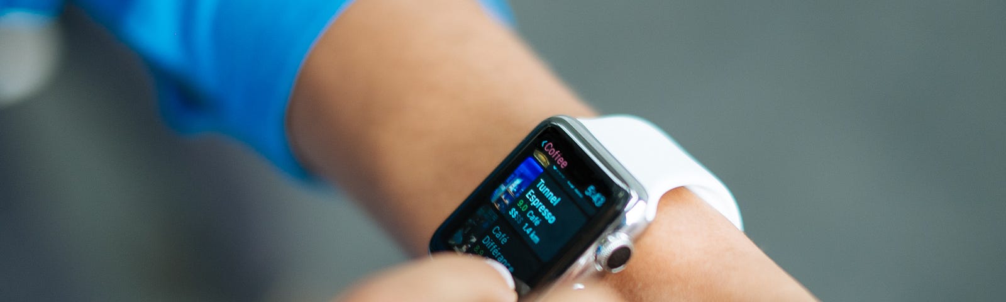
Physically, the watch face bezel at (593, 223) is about 5 cm in length.
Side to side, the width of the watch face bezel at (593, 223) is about 3 cm.
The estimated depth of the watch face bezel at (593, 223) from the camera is 21 cm.
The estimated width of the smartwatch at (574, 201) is 4 cm.
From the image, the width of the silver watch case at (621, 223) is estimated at 3 cm.
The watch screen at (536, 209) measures 3 cm across.
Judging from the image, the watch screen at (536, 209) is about 4 cm long.
